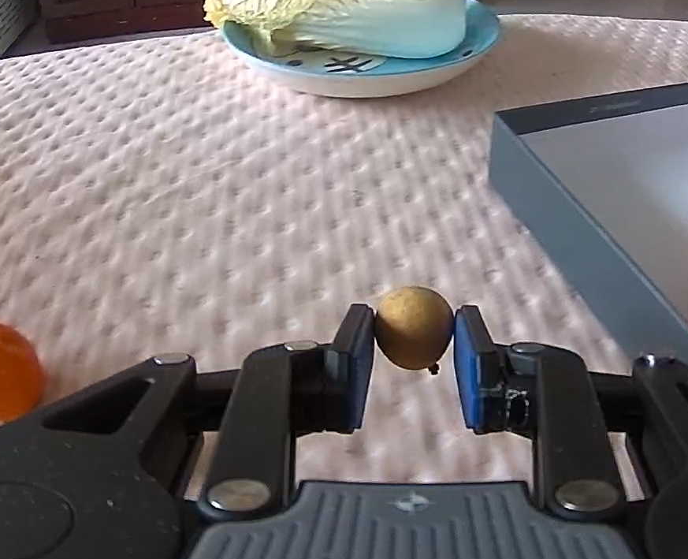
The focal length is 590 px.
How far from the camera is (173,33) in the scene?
1626mm

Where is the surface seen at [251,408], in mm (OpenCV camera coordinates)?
(-14, 20, 87)

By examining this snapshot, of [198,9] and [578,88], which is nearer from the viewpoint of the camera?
[578,88]

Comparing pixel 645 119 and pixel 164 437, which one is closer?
pixel 164 437

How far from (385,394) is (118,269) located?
0.452 ft

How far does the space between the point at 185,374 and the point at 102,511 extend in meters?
0.039

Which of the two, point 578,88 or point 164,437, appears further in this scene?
point 578,88

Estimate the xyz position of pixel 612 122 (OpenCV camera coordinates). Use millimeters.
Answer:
(152, -86, 300)

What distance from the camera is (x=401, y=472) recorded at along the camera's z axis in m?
0.193

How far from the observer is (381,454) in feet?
0.651

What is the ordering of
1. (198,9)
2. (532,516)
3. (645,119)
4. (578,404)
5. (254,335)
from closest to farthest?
1. (532,516)
2. (578,404)
3. (254,335)
4. (645,119)
5. (198,9)

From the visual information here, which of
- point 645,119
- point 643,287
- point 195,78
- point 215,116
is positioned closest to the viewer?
point 643,287

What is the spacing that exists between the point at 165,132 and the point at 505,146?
0.207 metres

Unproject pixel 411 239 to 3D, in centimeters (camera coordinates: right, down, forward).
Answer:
(3.2, -1.9, 27.6)

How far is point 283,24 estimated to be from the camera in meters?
0.381

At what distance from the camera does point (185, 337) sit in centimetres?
23.6

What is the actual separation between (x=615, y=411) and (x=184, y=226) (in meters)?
0.235

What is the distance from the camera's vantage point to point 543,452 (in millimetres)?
72

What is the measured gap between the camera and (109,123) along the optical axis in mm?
360

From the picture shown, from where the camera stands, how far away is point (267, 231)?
283 millimetres

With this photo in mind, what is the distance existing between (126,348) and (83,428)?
15.5cm

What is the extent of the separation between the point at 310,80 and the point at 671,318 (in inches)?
9.80

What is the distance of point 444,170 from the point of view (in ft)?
1.029
